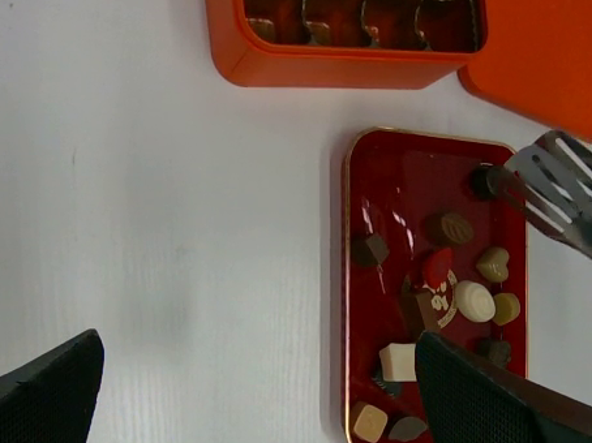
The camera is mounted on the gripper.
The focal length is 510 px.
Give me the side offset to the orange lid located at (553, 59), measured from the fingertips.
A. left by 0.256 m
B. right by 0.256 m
B
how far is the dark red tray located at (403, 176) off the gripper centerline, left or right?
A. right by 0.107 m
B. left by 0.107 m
A
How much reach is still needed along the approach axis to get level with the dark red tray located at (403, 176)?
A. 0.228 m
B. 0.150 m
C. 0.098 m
A
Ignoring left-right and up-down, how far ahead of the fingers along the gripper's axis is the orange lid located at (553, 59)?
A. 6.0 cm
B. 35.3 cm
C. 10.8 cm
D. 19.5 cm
B
